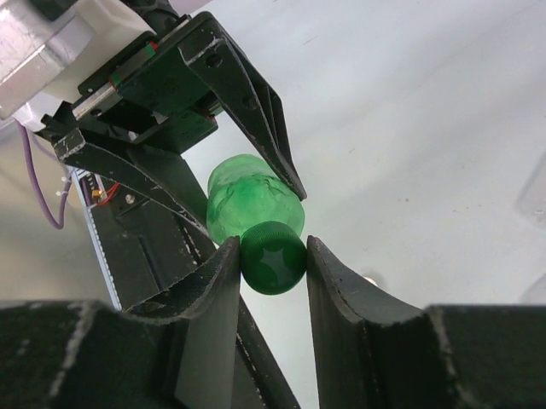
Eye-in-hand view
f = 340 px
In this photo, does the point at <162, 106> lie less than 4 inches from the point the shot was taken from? Nope
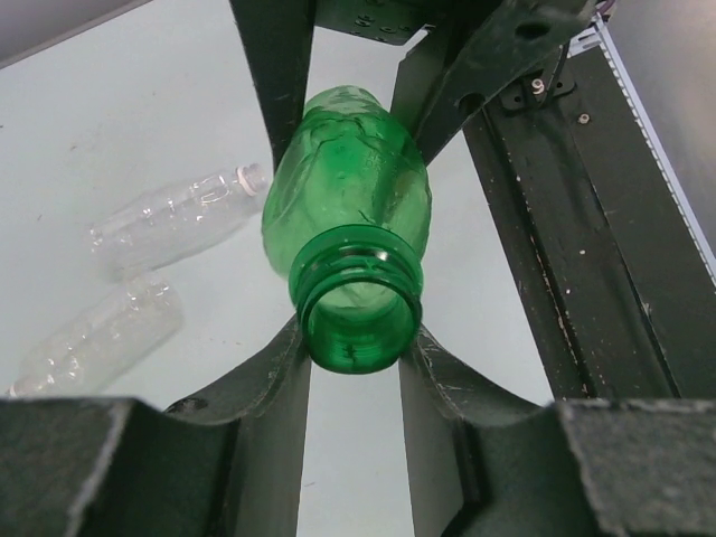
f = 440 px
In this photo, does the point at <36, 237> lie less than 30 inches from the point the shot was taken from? Yep
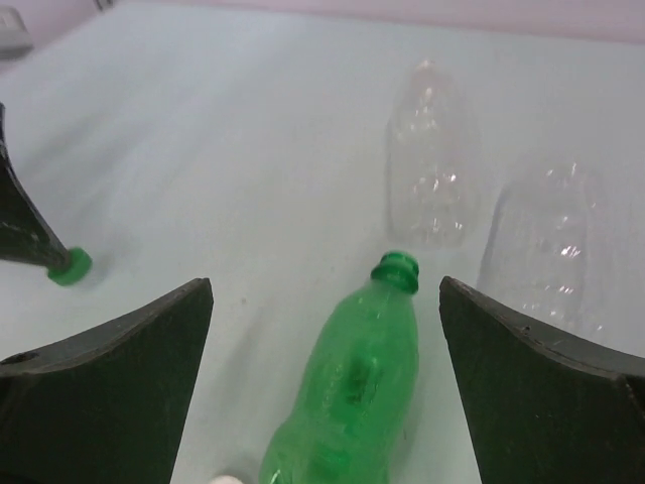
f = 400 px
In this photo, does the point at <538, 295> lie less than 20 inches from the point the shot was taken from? Yep
